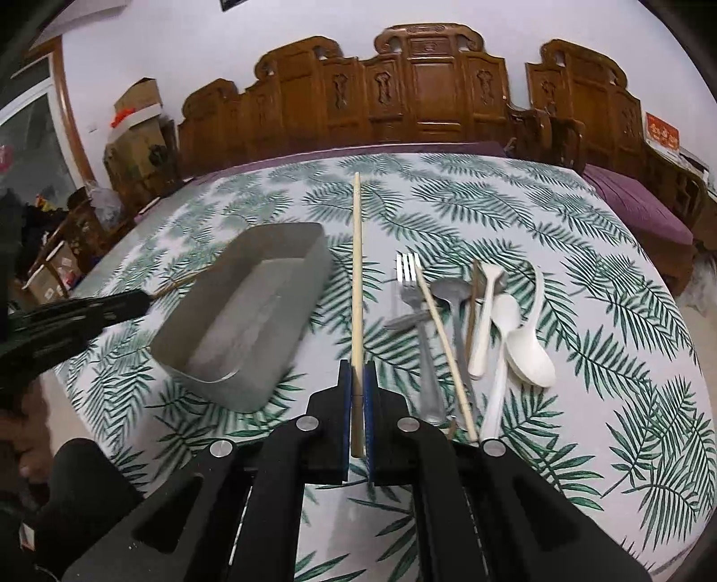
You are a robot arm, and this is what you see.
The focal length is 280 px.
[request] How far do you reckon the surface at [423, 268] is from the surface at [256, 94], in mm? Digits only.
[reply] 1608
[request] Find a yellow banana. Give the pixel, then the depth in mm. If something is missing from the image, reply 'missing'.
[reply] missing
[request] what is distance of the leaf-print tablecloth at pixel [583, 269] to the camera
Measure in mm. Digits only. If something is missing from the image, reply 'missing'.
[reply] 256
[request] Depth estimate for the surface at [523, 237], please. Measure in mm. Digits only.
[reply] 315
